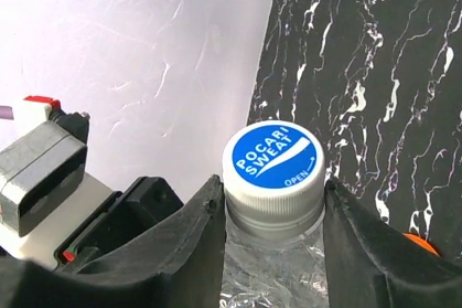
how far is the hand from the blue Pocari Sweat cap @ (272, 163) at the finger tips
The blue Pocari Sweat cap @ (272, 163) is located 22 mm from the end effector's fingertips.
